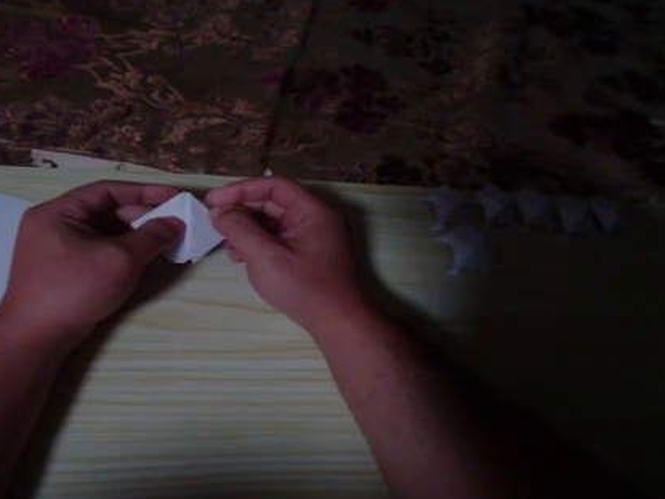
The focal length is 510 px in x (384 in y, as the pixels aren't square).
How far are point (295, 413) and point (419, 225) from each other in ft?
0.67

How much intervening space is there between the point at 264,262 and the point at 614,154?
75.5 centimetres

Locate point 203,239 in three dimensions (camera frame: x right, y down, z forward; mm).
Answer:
(-78, -7, 298)

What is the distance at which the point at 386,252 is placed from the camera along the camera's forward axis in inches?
15.29

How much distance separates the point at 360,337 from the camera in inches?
10.90

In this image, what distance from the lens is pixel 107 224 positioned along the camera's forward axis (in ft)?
0.92

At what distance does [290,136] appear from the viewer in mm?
691

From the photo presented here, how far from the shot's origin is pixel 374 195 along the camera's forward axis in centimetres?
41.8

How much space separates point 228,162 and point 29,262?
0.42 metres

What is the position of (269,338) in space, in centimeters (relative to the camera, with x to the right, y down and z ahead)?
(-4.2, 7.7, 33.3)

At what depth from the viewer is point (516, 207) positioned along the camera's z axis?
44.3cm

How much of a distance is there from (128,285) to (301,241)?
9.9 cm

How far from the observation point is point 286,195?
11.62 inches

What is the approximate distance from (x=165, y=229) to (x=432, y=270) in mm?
198

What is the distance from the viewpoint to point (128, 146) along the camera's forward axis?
605 mm

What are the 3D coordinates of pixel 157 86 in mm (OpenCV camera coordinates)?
(-250, -312, 686)

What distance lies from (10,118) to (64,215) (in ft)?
1.54

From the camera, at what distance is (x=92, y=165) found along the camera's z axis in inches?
23.05
